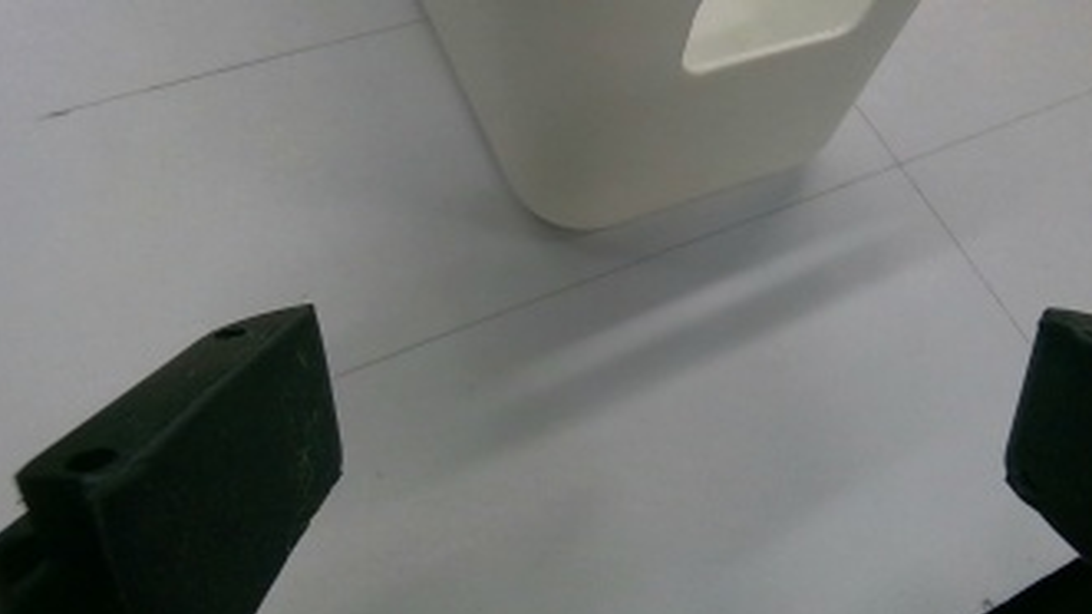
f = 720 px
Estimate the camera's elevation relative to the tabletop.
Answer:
15.0 cm
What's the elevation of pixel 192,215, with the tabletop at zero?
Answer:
0.0 cm
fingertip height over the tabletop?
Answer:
5.3 cm
